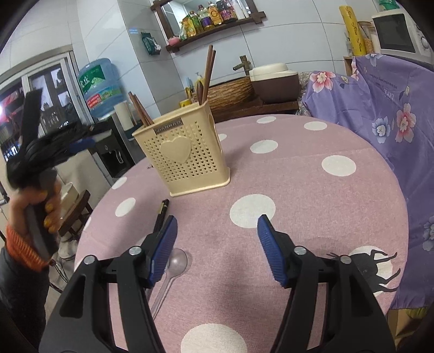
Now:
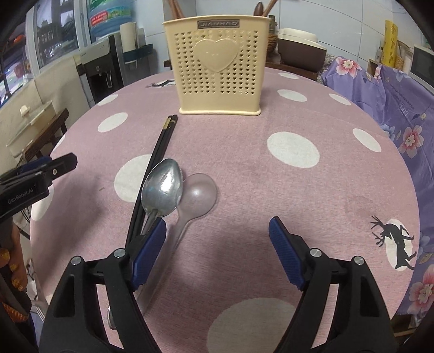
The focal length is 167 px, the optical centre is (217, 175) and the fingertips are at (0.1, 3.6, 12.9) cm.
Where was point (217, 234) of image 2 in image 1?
[189, 285]
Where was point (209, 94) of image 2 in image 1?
[185, 179]
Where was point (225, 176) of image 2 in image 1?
[196, 246]
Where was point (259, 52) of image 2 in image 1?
[205, 138]
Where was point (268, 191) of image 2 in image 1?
[224, 253]
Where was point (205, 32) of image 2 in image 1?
[162, 136]
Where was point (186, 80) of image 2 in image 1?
[165, 173]
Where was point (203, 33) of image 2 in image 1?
[161, 137]
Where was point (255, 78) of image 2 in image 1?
[212, 158]
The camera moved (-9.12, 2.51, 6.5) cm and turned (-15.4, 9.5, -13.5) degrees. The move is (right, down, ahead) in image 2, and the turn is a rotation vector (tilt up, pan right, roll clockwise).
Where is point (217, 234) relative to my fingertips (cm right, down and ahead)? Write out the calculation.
Match in image 1: (189, 285)
Lens distortion: too large to triangulate
Depth ≈ 12.6 cm
Right of the camera ≈ 0.0 cm
Down from the camera ≈ 4.7 cm
Offset = (right, down, depth) - fingertips = (0.0, 4.7, 12.6) - (0.1, 3.6, 12.9) = (-0.1, 1.1, -0.3) cm
Between the fingers? yes
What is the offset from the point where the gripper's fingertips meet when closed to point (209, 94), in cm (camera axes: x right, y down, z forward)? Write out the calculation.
Match in image 1: (185, 179)
Lens distortion: small
Without the rotation = (185, 179) rotated by (15.4, -9.5, 13.5) degrees = (159, 121)
Disparity in x = 159 - 209 = -50 px
Pixels from centre = 159 - 217 = -58 px
Depth = (focal length · move right - pixels from centre · move ahead) / disparity = (167 · (-9.12) - (-58) · 6.5) / (-50) = (-1523.04 - (-377)) / (-50) = -1146.04 / (-50) = 22.9 cm
Right of the camera ≈ -1.1 cm
Down from the camera ≈ -12.0 cm
Offset = (right, down, depth) - fingertips = (-1.1, -12.0, 22.9) - (0.1, 3.6, 12.9) = (-1.2, -15.6, 10.0) cm
Between the fingers? no
